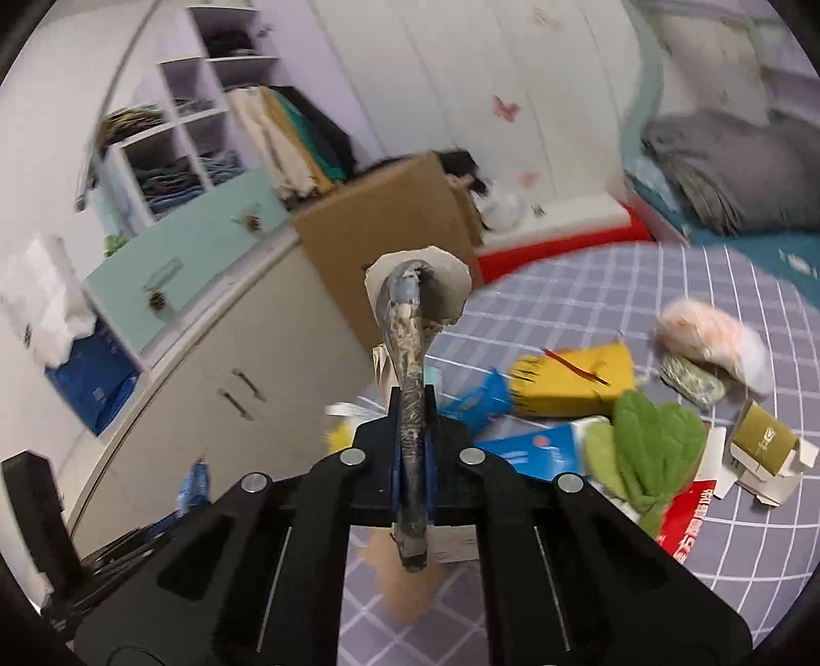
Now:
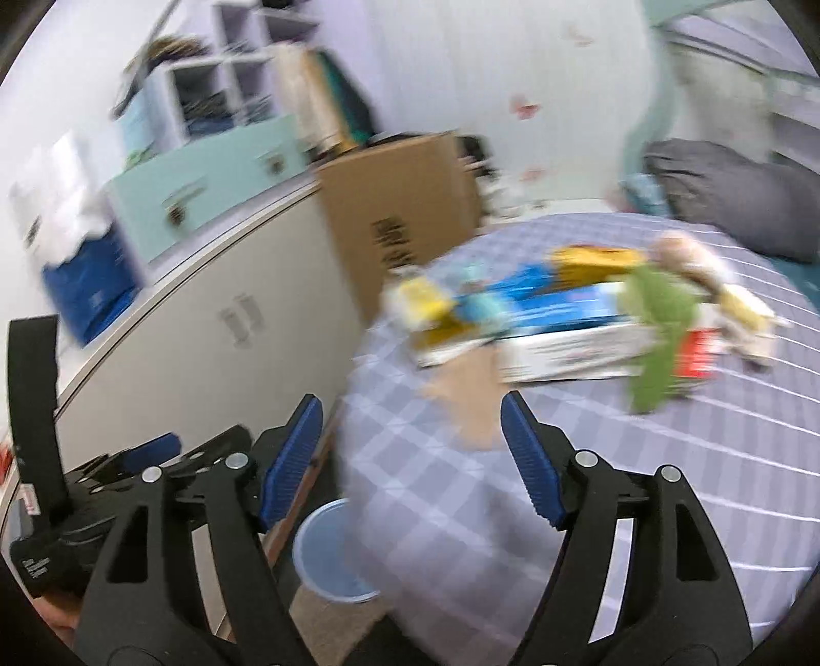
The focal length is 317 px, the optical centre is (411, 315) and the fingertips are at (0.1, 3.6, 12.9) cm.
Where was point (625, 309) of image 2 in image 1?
[593, 468]
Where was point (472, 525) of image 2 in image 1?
out of view
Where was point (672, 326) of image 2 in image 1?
[649, 501]
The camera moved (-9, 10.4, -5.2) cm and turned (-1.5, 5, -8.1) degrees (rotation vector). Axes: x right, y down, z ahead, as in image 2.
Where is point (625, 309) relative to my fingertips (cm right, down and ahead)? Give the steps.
Same point in image 1: (593, 468)
Lens distortion: too large to triangulate
Depth ~ 20.7 cm
Right of the camera ~ 16.7 cm
Down from the camera ~ -0.5 cm
From the fingertips = (right, down, depth) - fingertips = (16.7, -0.5, 20.7) - (0.1, 3.6, 12.9) = (16.6, -4.1, 7.8) cm
Between the fingers? no
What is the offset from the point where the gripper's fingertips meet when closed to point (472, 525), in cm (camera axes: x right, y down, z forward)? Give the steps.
Same point in image 1: out of view, so can't triangulate
Depth ~ 14.3 cm
Right of the camera ~ 3.3 cm
Down from the camera ~ 11.5 cm
From the fingertips = (right, down, depth) - fingertips = (3.3, 11.5, 14.3) - (0.1, 3.6, 12.9) = (3.2, 7.9, 1.4) cm
Between the fingers? no
